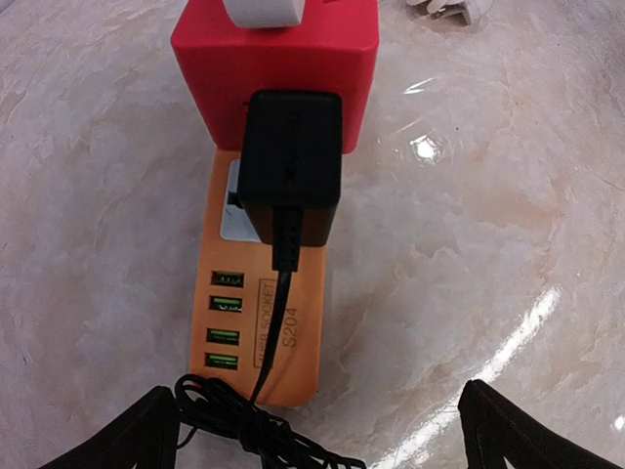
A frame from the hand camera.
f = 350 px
Q: If a point cloud filter discards everything beyond a cutoff distance, which of the white plug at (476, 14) or the red block at (229, 63) could survive while the other is cut?
A: the red block
Q: If I crop a thin strip at a time from the left side, which of the white plug or the white socket block at (248, 14) stays in the picture longer?
A: the white plug
Q: Towing the red block at (229, 63) and the white plug away from the lens together, is the red block at (229, 63) the trailing one?
A: yes
Q: If an outpainting tool extended the scene outward past the red block at (229, 63), away from the white plug, which border would grow, left or right?
A: left
